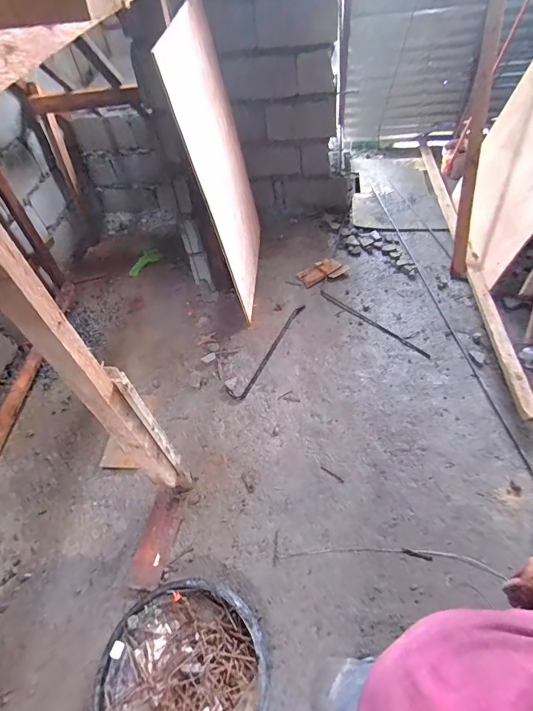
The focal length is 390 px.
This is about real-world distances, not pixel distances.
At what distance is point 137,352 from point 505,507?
1.750 m

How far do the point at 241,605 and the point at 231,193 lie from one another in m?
1.690

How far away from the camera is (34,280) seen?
26.61 inches

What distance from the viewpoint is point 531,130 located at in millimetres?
1823

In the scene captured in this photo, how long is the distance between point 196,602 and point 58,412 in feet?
3.608

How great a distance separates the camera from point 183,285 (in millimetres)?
2339

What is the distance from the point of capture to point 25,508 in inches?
61.19

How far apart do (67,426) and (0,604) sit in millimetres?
698

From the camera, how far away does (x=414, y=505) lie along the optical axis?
4.675 ft

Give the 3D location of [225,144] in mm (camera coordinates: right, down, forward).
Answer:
(-193, -986, 1816)

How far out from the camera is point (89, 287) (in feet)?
7.765

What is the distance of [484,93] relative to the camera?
213.0cm

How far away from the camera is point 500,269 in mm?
1944

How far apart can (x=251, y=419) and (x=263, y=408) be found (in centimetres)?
7.6

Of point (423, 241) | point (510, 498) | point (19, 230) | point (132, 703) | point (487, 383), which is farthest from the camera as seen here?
point (423, 241)

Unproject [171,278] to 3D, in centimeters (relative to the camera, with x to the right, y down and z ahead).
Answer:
(-59.3, -47.9, 242.2)

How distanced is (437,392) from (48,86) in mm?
2597

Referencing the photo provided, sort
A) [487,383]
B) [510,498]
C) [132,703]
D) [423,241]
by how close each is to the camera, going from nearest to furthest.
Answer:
[132,703] → [510,498] → [487,383] → [423,241]

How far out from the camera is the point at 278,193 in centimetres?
262.3

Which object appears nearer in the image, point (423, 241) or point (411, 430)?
point (411, 430)

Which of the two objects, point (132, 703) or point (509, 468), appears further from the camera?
point (509, 468)

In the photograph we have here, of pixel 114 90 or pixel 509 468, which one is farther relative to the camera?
pixel 114 90

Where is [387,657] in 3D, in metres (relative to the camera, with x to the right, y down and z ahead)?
(0.126, 0.313, 0.403)
